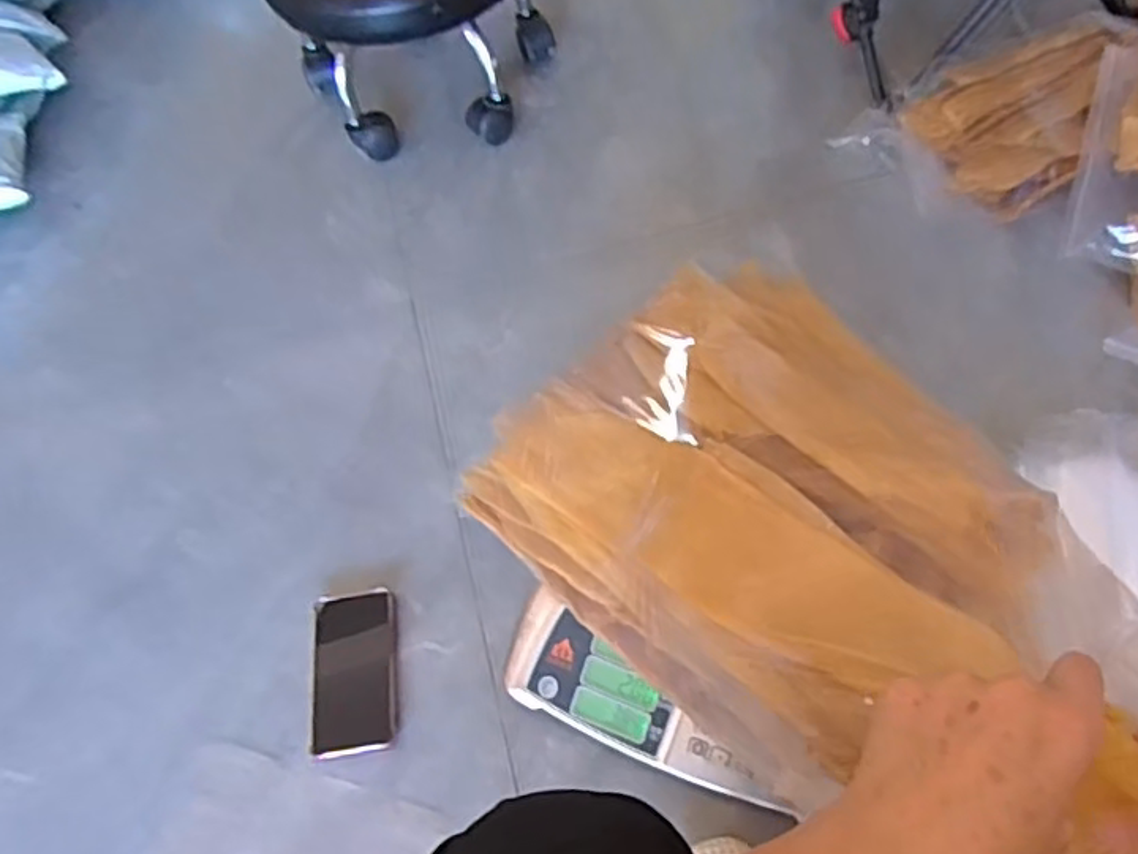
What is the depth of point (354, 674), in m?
0.828
